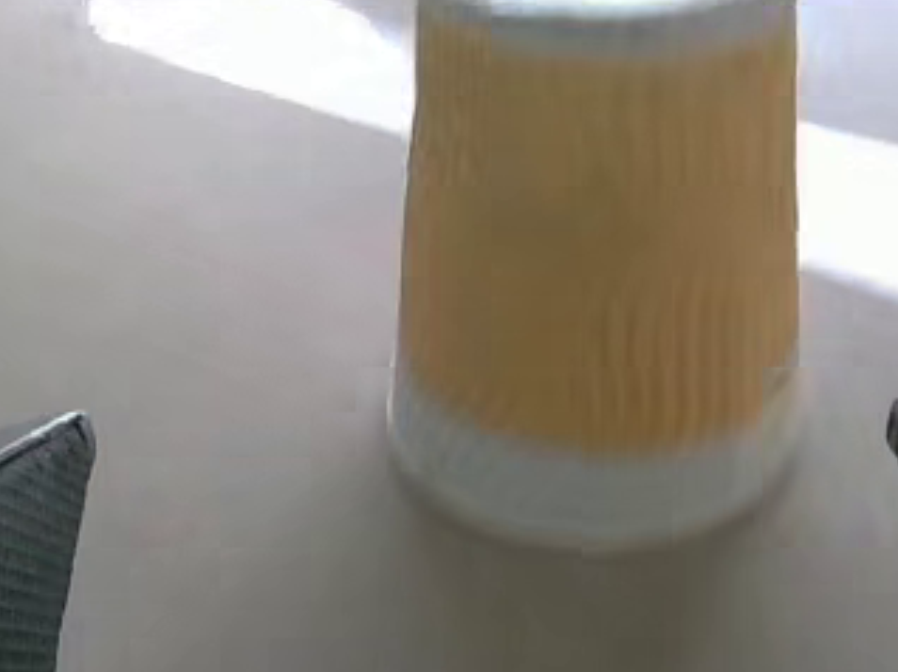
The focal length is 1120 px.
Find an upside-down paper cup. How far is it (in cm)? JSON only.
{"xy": [605, 207], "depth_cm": 15.7}
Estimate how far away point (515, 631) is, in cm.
16.1
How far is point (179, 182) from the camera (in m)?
0.278
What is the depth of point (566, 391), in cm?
17.5
